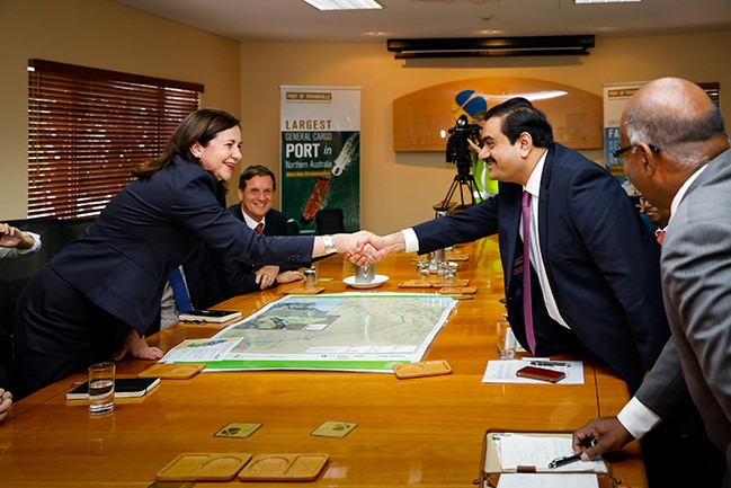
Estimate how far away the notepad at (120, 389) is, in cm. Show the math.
Endpoints: (71, 390), (155, 387)
Real size ≈ 21.0 cm
Size in pixels = √((155 − 71)² + (390 − 387)²) = 84 px
Focal length ≈ 740 px
Distance from the camera = focal length × real size ÷ size in pixels = 740 × 21.0 ÷ 84 = 185.0 cm
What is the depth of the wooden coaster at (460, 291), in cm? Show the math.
Endpoints: (439, 291), (477, 290)
Real size ≈ 16.7 cm
Size in pixels = √((477 − 439)² + (291 − 290)²) = 38 px
Distance from the camera = focal length × real size ÷ size in pixels = 740 × 16.7 ÷ 38 = 325.2 cm
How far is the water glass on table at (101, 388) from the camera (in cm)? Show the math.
Endpoints: (102, 362), (102, 413)
Real size ≈ 12.1 cm
Size in pixels = 413 − 362 = 51 px
Distance from the camera = focal length × real size ÷ size in pixels = 740 × 12.1 ÷ 51 = 175.6 cm
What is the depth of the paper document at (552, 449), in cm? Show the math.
Endpoints: (497, 459), (602, 460)
Real size ≈ 20.2 cm
Size in pixels = √((602 − 497)² + (460 − 459)²) = 105 px
Distance from the camera = focal length × real size ÷ size in pixels = 740 × 20.2 ÷ 105 = 142.4 cm
